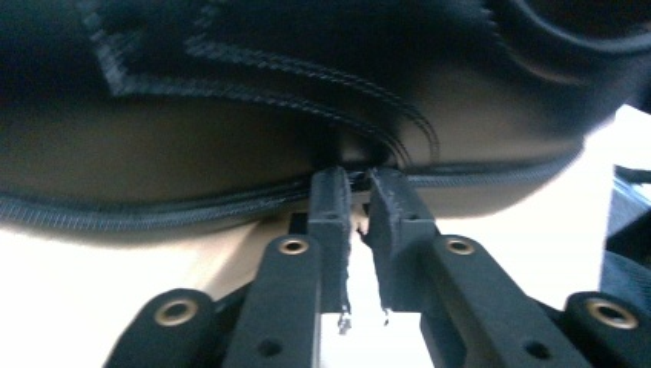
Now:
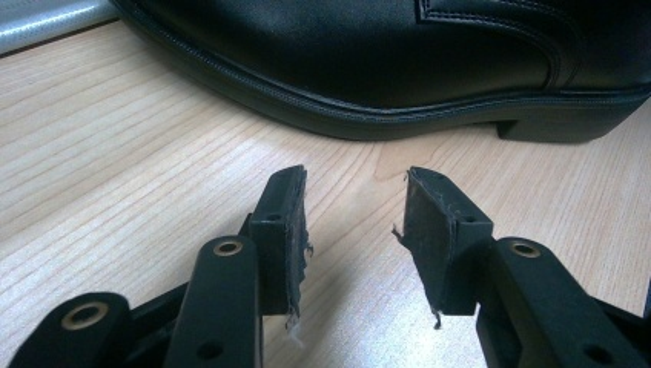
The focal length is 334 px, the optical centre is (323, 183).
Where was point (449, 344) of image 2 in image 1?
out of view
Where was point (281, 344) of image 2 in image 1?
out of view
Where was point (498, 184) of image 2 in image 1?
hidden
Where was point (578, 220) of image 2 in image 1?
hidden
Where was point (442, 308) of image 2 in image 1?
on the gripper
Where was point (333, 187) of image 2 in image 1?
hidden
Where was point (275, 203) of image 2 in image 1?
on the gripper
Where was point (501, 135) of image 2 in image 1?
hidden
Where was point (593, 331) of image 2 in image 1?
on the gripper
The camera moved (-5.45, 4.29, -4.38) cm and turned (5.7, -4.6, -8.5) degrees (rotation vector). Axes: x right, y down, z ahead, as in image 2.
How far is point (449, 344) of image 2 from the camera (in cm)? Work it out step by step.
Match in image 1: out of view, so can't triangulate
Depth ≈ 11.9 cm
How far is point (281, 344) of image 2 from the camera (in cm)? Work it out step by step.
Match in image 1: out of view, so can't triangulate
Depth ≈ 10.8 cm
